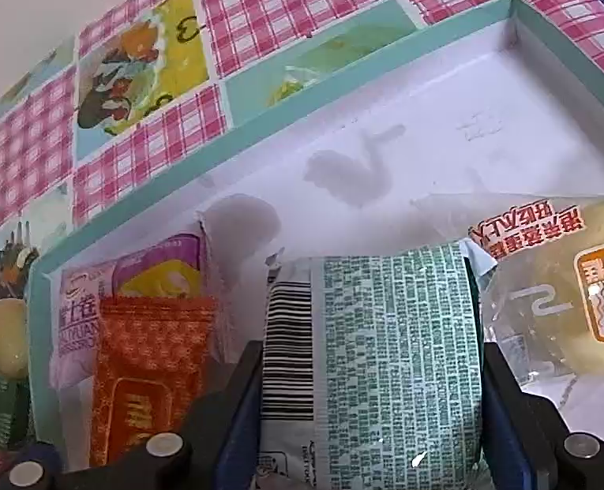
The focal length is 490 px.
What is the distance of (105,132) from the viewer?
30.8 centimetres

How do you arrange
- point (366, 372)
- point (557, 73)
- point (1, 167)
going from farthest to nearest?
point (1, 167) → point (557, 73) → point (366, 372)

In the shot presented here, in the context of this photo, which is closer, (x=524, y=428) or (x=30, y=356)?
(x=524, y=428)

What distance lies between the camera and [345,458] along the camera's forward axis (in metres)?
0.096

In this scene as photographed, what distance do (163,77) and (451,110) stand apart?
19.6 cm

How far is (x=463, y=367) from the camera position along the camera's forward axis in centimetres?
9.8

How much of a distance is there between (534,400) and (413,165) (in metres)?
0.132

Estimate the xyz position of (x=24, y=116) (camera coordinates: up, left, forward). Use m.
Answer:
(0.108, 0.248, 0.368)

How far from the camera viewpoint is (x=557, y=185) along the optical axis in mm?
171

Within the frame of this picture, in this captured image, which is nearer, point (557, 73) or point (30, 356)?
point (557, 73)

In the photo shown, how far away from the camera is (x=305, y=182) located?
220mm

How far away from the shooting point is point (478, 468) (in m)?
0.091

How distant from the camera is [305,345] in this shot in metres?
0.107

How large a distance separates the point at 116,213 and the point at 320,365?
0.166 m

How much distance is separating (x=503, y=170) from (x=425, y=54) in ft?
0.215

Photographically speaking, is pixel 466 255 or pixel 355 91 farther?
pixel 355 91

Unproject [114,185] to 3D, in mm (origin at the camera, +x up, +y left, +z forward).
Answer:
(35, 116, 283)

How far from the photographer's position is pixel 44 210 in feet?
1.009

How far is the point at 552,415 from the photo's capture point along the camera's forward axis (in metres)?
0.081

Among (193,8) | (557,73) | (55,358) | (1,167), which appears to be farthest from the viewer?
(1,167)

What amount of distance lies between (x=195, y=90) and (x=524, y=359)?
24.4 cm

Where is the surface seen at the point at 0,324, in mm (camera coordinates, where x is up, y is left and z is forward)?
(-46, 174, 237)

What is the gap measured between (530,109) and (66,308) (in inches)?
8.94
